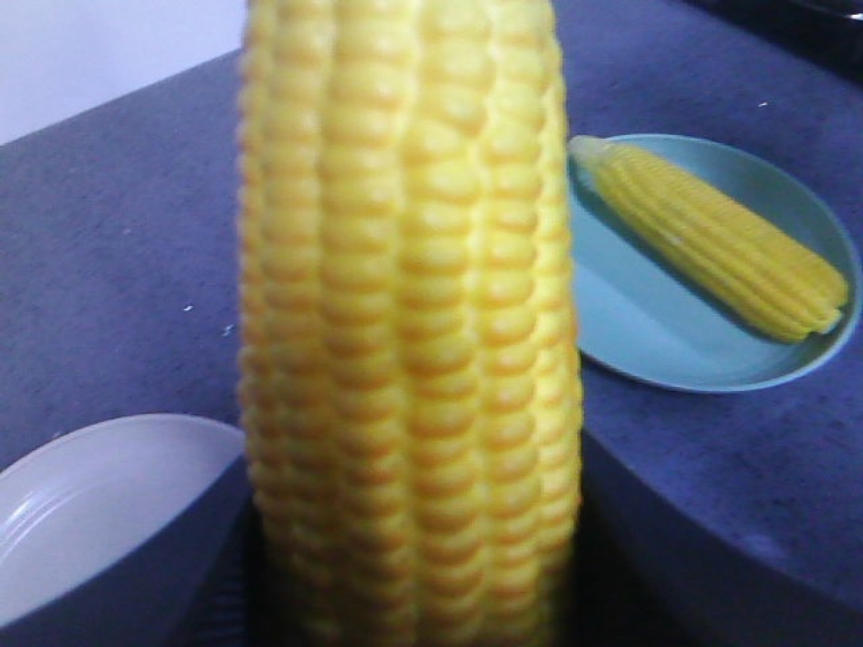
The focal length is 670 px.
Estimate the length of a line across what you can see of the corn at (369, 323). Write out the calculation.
Physical span ≈ 4.3 cm
Edge pixels: (242, 323), (575, 323)
Apparent span = 575 − 242 = 333 px
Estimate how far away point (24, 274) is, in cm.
44.9
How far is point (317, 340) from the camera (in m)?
0.076
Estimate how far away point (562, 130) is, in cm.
8.8
